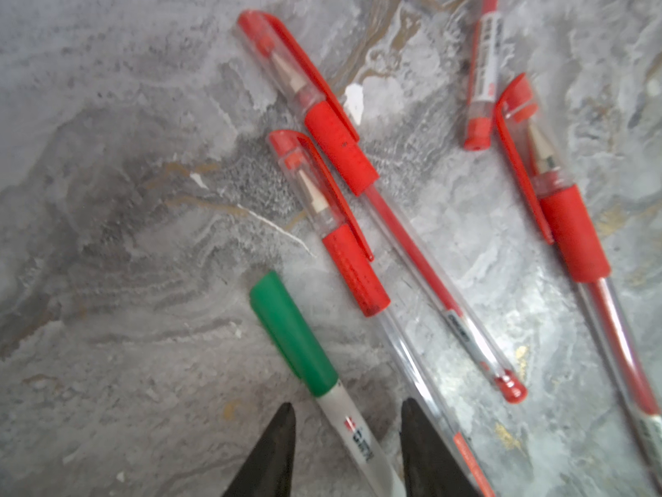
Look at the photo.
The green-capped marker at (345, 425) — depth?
9.5 cm
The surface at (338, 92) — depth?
9.7 cm
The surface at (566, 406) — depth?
9.3 cm
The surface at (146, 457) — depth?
10.7 cm
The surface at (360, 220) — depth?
9.7 cm
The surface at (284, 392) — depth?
10.1 cm
